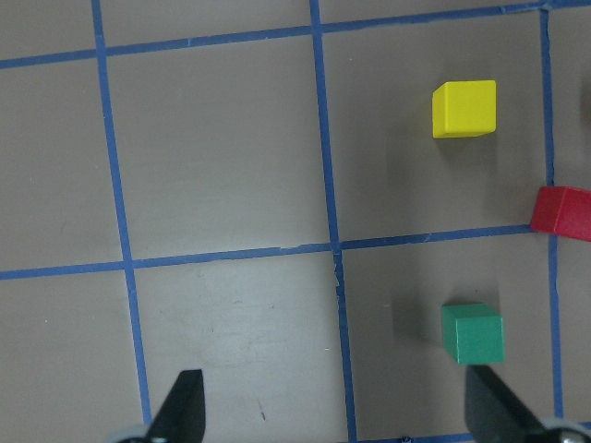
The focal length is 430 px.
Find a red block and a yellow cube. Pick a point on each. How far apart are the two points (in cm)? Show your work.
Red block: at (563, 207), depth ≈ 42.5 cm
Yellow cube: at (464, 105), depth ≈ 41.8 cm
Offset across the image ≈ 14.2 cm
Depth offset = 42.5 - 41.8 = 0.7 cm
Straight-line distance = sqrt(offset across the image^2 + depth offset^2) = sqrt(14.2^2 + 0.7^2) = 14.2 cm
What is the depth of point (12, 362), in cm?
50.8
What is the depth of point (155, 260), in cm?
49.2
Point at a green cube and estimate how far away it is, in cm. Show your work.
Location: (473, 327)
Edges: (443, 336), (502, 332)
Apparent size = sqrt((502 - 443)^2 + (336 - 332)^2) = 59 px
True size ≈ 6.0 cm
Depth = focal length * true size / apparent size = 430 * 6.0 / 59 = 43.7 cm
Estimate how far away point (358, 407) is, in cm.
50.0
